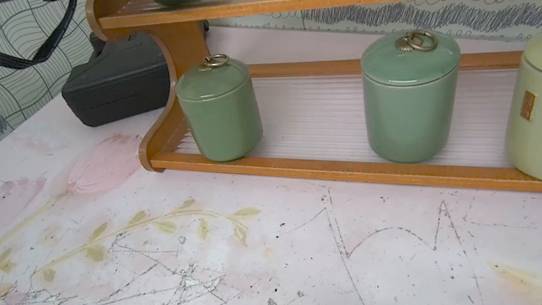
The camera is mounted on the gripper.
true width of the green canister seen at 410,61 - 75 mm.
